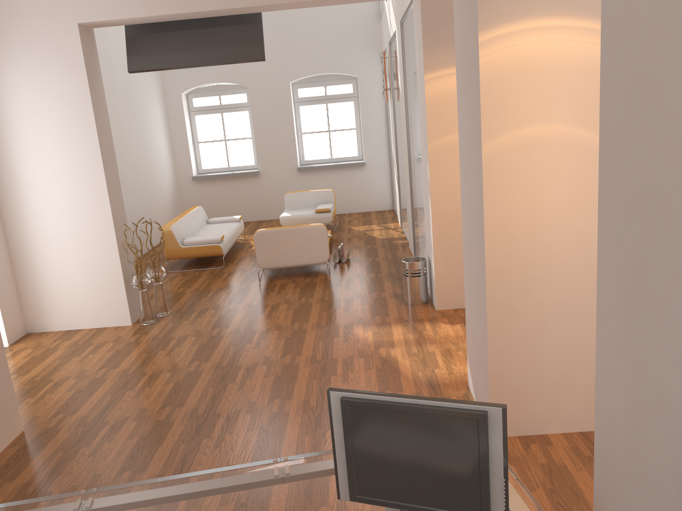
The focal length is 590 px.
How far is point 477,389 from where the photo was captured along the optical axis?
152 inches

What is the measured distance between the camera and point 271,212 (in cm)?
1191

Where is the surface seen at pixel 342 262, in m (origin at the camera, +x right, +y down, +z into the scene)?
(0.02, 0.09, 7.99)

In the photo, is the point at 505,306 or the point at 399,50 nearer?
the point at 505,306

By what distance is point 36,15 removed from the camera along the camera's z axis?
548 cm

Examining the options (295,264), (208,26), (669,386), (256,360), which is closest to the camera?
(669,386)

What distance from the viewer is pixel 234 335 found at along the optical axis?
563 cm

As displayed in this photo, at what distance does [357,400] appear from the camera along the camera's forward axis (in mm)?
1721

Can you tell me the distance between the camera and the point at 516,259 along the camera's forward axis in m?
3.28

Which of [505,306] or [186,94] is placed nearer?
[505,306]

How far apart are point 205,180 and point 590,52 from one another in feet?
31.6

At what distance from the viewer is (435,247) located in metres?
5.68

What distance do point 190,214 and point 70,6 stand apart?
4.15 metres

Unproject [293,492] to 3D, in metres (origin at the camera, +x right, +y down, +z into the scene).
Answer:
(-0.16, 0.80, 1.98)

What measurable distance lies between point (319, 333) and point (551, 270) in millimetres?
2663

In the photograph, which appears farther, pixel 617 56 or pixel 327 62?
pixel 327 62

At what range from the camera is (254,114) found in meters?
11.5

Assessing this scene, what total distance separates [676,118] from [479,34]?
6.45 ft

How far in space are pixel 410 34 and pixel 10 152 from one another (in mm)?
4250

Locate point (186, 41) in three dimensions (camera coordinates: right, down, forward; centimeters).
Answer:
(-155, -215, 592)

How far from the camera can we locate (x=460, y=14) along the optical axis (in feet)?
11.3

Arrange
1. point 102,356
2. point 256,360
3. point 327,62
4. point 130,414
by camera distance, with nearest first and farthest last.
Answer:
point 130,414, point 256,360, point 102,356, point 327,62

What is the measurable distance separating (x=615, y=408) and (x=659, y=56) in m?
0.95
